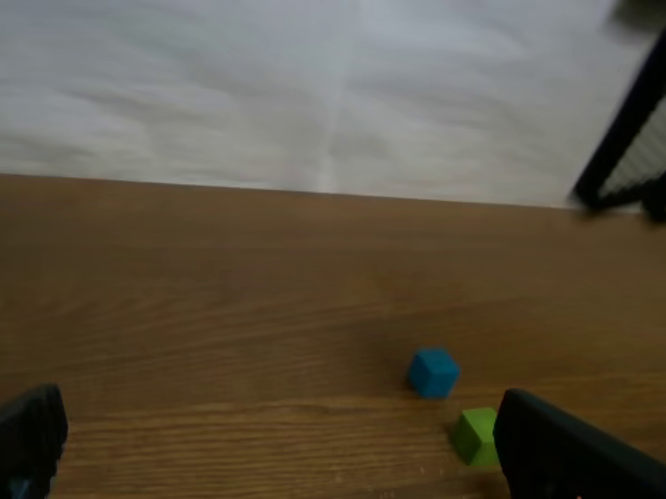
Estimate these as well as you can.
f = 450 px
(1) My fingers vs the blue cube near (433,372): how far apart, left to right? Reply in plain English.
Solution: The left-right offset of the blue cube near (433,372) with respect to the end effector is 10.9 centimetres right.
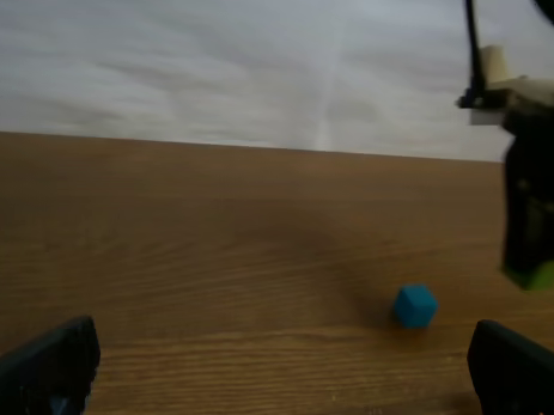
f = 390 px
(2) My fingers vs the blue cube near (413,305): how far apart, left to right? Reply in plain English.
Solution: The left-right offset of the blue cube near (413,305) with respect to the end effector is 10.6 centimetres right.
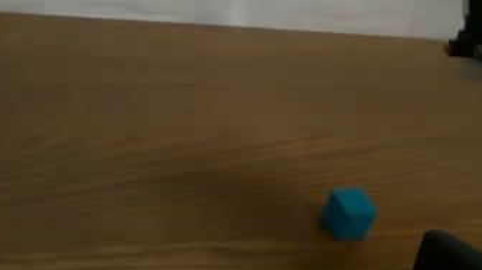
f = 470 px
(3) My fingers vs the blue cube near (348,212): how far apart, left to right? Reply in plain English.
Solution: The left-right offset of the blue cube near (348,212) with respect to the end effector is 10.7 centimetres right.
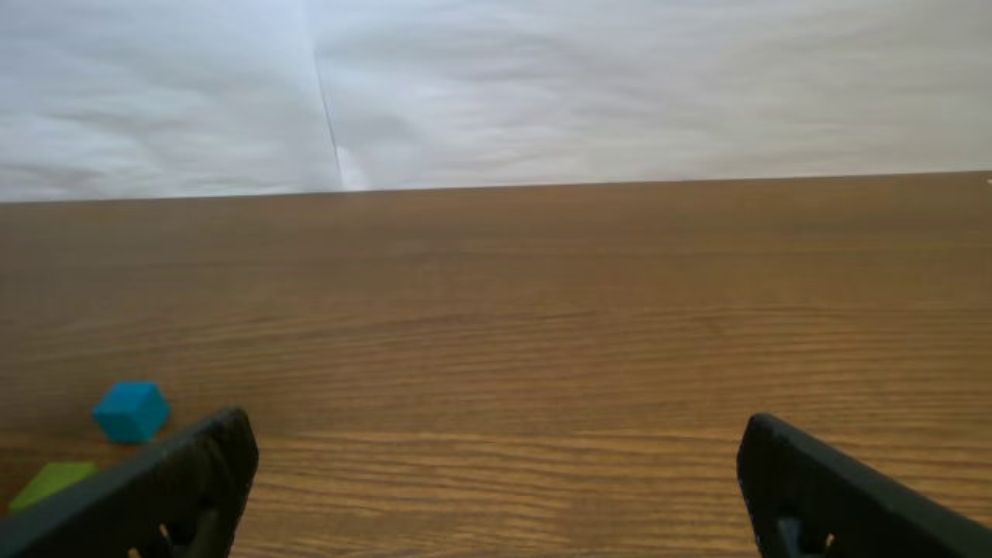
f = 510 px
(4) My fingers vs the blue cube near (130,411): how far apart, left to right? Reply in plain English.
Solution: The left-right offset of the blue cube near (130,411) with respect to the end effector is 22.6 centimetres left.
